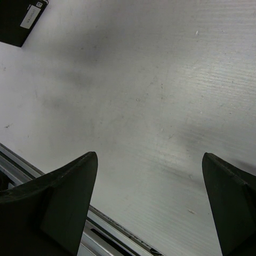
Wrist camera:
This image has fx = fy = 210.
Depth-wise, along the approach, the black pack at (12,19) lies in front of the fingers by 23.2cm.
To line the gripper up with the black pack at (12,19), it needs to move 19.6cm left.
